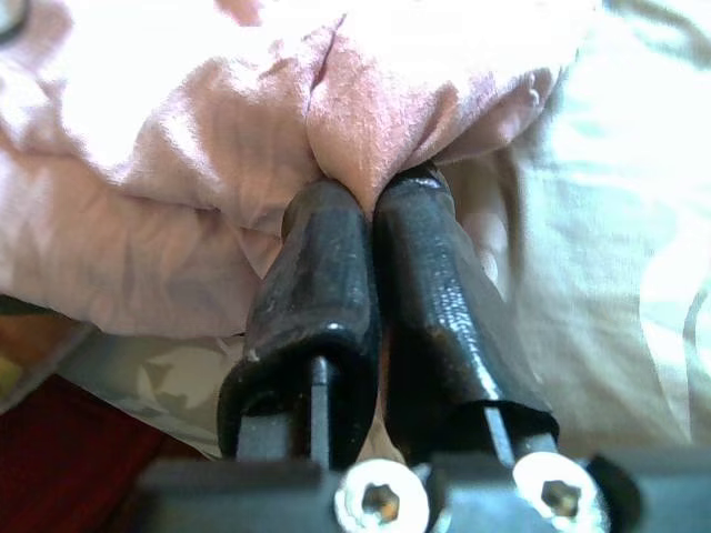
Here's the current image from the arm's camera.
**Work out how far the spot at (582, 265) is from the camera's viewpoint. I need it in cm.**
Maybe 17.3 cm.

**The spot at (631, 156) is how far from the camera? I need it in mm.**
Approximately 191 mm.

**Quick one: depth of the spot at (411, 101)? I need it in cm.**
About 7.6 cm from the camera.

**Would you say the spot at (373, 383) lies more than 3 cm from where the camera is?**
Yes.

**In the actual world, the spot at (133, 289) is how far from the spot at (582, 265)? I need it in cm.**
It's about 17.6 cm.

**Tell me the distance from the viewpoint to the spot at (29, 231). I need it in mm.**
That's 174 mm.

